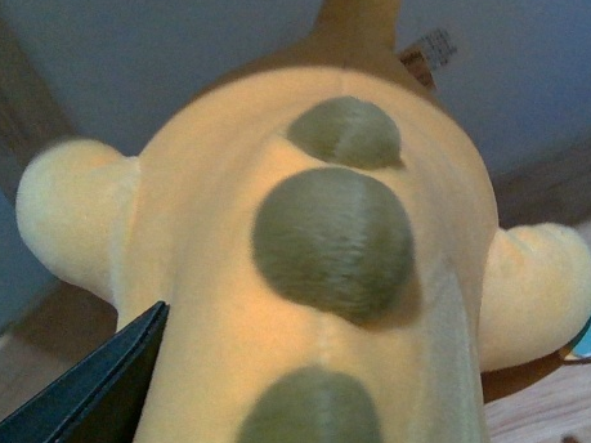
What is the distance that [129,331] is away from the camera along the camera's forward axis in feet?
0.290

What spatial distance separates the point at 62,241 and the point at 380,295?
0.122 m

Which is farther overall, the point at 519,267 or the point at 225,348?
the point at 519,267

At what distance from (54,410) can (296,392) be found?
36mm

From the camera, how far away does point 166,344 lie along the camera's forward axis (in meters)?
0.087

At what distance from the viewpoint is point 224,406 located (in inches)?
2.87

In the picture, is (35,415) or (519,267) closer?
(35,415)

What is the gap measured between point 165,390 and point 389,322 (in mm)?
38

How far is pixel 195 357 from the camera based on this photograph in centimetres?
8.0

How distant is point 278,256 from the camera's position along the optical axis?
0.072 m

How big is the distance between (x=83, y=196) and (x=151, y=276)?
5.6 centimetres

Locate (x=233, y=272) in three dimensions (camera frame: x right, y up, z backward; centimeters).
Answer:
(-0.9, -0.8, -7.8)

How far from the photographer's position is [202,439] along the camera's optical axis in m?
0.073

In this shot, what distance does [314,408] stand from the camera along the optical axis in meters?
0.063

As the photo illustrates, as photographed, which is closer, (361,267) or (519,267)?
(361,267)

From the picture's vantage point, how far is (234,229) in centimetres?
8.1

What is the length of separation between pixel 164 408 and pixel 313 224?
38mm

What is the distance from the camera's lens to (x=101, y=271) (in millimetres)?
154

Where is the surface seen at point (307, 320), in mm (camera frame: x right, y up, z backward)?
(2, -13, -69)

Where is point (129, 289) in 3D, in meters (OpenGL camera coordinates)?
(-0.040, -0.016, -0.127)
